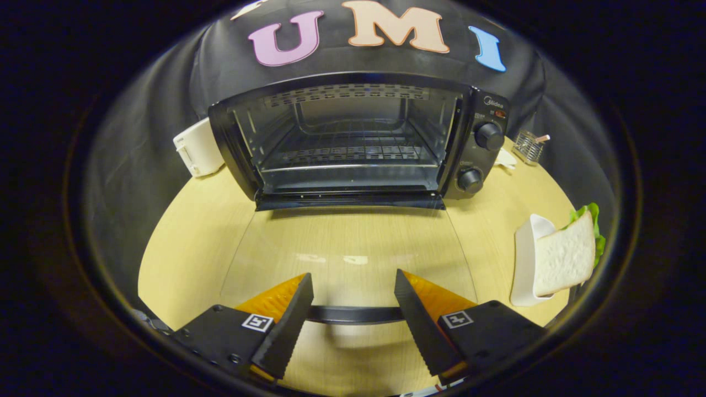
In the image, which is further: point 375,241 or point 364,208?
point 364,208

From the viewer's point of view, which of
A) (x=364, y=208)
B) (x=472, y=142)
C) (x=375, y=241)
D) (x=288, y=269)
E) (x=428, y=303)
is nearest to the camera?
(x=428, y=303)

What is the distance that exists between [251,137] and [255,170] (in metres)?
0.051

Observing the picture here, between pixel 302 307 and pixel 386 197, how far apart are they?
0.586 feet

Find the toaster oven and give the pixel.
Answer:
(353, 138)

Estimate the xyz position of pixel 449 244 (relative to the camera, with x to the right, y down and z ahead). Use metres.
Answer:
(0.119, 0.057, 0.205)

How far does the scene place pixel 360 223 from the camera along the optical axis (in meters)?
0.235

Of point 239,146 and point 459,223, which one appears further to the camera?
point 459,223

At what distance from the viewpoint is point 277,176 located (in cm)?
23.5

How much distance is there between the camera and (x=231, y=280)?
6.65 inches

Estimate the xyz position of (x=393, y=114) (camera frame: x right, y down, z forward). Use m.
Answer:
(0.081, -0.229, 0.346)

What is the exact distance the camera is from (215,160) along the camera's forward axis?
13.89 inches

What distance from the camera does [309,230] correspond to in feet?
0.747

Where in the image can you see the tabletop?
(199, 237)

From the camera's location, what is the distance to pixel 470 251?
0.636ft

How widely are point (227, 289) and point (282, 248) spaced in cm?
10.3

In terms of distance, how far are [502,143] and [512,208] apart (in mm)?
187

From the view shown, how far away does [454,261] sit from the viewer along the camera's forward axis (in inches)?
7.36

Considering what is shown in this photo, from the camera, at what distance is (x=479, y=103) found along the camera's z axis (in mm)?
118
